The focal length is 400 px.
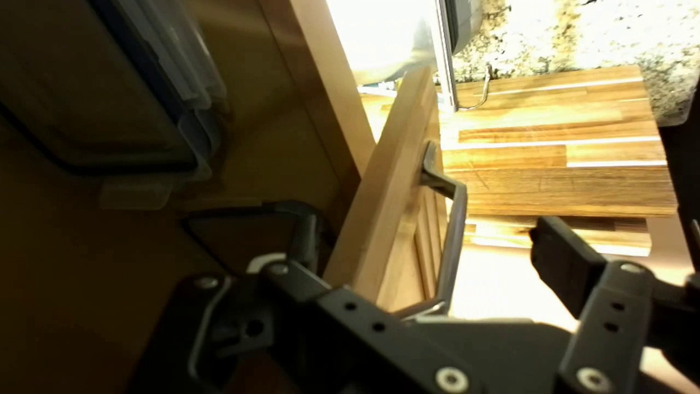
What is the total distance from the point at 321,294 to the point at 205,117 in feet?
0.616

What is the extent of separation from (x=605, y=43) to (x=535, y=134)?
0.218 meters

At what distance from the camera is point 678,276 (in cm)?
54.2

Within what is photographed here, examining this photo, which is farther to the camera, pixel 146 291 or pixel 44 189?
pixel 146 291

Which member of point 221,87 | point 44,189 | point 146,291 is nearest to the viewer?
point 221,87

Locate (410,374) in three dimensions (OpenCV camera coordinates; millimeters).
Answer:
(10, 31, 70)

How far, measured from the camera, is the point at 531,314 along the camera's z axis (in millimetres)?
567

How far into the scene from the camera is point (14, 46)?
0.805 ft

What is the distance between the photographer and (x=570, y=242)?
13.5 centimetres

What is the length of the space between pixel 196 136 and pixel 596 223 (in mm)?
528

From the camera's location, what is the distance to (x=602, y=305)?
0.093m

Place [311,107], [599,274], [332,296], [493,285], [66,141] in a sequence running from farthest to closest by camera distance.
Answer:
[493,285] → [66,141] → [311,107] → [599,274] → [332,296]

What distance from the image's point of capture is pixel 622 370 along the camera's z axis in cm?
7.1

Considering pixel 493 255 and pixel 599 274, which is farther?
pixel 493 255

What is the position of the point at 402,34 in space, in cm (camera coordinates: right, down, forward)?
(7.3, -23.8, 58.5)

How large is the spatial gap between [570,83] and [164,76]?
0.657m

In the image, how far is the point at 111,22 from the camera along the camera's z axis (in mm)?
202

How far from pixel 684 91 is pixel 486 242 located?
442 mm

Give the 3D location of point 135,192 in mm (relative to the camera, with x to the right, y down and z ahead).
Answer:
(-161, -4, 297)

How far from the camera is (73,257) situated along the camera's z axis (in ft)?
1.287

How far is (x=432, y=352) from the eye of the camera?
7.4 centimetres

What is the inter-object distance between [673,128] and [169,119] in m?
0.863

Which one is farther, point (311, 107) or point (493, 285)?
point (493, 285)
